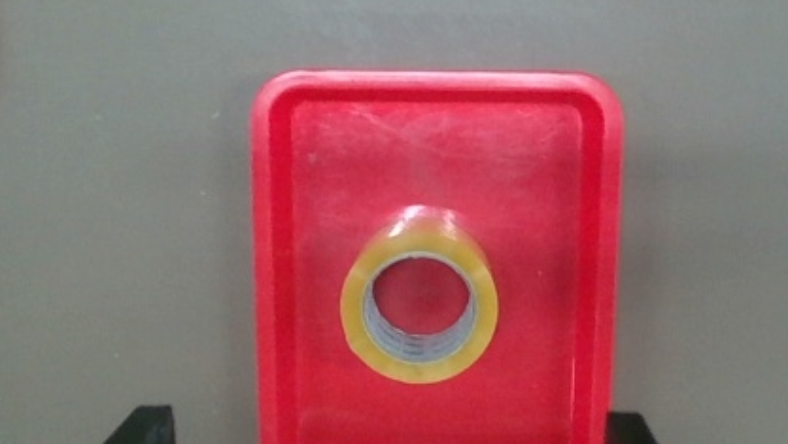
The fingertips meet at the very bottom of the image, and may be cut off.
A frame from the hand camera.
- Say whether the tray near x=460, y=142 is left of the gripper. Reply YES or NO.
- NO
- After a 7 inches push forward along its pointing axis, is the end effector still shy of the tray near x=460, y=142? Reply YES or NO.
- YES
